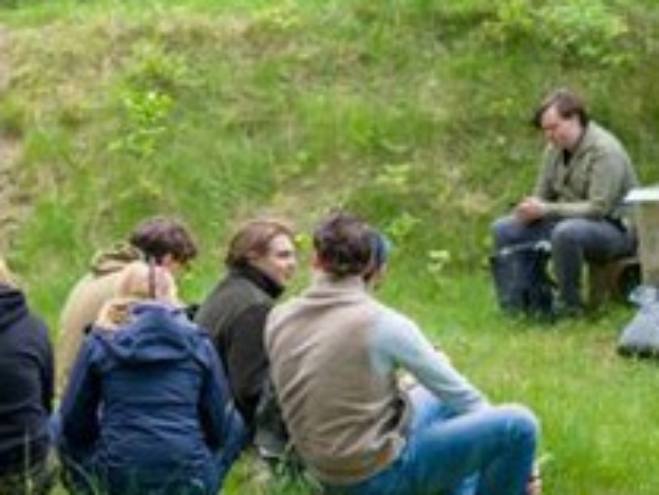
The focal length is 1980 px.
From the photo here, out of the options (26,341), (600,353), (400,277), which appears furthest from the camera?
(400,277)

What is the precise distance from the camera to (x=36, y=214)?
13034 millimetres

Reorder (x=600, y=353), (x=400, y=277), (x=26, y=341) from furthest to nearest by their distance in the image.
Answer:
(x=400, y=277)
(x=600, y=353)
(x=26, y=341)

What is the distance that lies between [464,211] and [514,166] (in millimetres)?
611

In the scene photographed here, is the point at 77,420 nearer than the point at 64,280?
Yes

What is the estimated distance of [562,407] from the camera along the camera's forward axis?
9.01 meters

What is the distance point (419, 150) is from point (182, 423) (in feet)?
23.8

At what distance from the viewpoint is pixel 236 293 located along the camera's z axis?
786 centimetres

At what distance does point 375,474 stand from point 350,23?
8.53m

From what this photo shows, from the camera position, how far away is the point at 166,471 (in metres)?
6.87

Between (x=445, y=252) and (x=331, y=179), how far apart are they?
42.8 inches

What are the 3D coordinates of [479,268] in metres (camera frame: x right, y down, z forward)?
(0.98, 0.14, 13.21)

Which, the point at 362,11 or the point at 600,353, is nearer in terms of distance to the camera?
the point at 600,353

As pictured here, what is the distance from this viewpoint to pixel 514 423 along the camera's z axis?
22.2 ft

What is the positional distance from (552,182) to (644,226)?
815 millimetres

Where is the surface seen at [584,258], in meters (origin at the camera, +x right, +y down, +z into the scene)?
(1.46, 0.06, 11.68)

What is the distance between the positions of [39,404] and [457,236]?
22.0 ft

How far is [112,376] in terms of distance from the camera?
6.97m

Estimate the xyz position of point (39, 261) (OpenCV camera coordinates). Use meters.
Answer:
(-1.87, 0.09, 12.67)

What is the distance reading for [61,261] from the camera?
1268 centimetres

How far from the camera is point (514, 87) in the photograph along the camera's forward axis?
47.4 ft

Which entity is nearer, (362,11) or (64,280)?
(64,280)

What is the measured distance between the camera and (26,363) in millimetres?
6951
